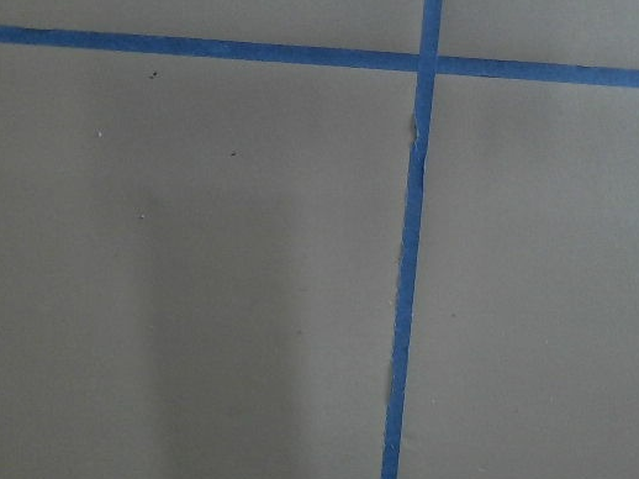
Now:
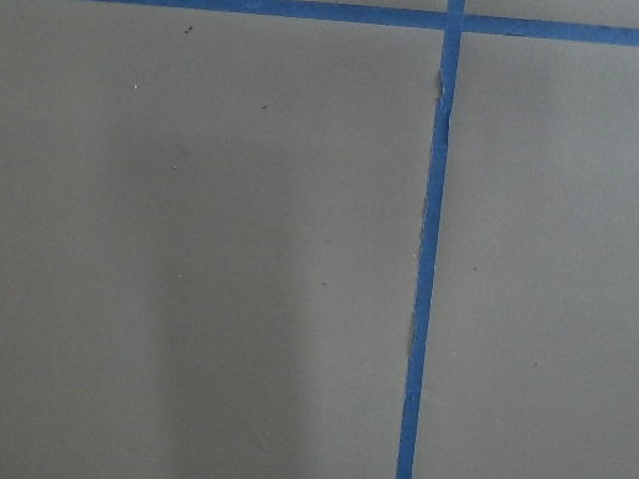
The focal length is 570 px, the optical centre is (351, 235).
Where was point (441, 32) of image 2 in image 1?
[413, 75]
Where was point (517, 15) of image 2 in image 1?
[492, 56]
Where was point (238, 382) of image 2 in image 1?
[214, 432]
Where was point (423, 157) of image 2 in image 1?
[398, 203]
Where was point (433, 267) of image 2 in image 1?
[411, 314]
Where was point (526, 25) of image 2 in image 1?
[501, 66]
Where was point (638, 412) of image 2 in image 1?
[621, 457]
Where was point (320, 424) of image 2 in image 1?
[298, 473]
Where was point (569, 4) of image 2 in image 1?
[545, 44]
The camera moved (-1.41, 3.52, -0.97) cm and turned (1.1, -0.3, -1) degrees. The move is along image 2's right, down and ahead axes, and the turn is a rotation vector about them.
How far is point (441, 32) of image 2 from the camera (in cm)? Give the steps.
Same point in image 1: (413, 75)
Lens distortion: small
With the camera's turn undone = (413, 75) rotated by (-1.1, 0.3, 1) degrees = (418, 88)
Disparity in y = 88 − 32 = 56 px
Pixels from centre = 88 − 235 = -147 px
Depth = (focal length × move down − pixels from centre × move ahead) ÷ disparity = (570 × 3.52 − (-147) × (-0.97)) ÷ 56 = (2006.4 − 142.59) ÷ 56 = 1863.81 ÷ 56 = 33.3 cm
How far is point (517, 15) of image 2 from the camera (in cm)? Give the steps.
Same point in image 1: (492, 56)
Lens distortion: small
With the camera's turn undone = (492, 56) rotated by (-1.1, 0.3, 1) degrees = (497, 70)
Disparity in y = 70 − 15 = 55 px
Pixels from centre = 70 − 235 = -165 px
Depth = (focal length × move down − pixels from centre × move ahead) ÷ disparity = (570 × 3.52 − (-165) × (-0.97)) ÷ 55 = (2006.4 − 160.05) ÷ 55 = 1846.35 ÷ 55 = 33.6 cm
